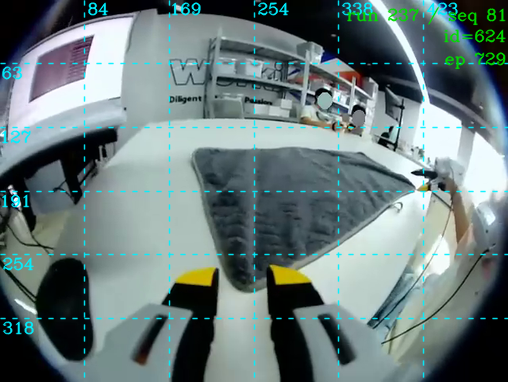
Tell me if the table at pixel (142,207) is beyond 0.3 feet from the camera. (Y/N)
Y
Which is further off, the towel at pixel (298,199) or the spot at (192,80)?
The spot at (192,80)
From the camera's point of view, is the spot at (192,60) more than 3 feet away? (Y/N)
Y
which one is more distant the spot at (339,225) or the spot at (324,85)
The spot at (324,85)
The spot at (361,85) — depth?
11.2 feet
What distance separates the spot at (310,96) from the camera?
10.0 feet
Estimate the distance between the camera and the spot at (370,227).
0.7 feet
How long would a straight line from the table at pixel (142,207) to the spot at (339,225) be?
0.9 feet
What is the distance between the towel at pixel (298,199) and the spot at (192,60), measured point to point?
9.2 feet
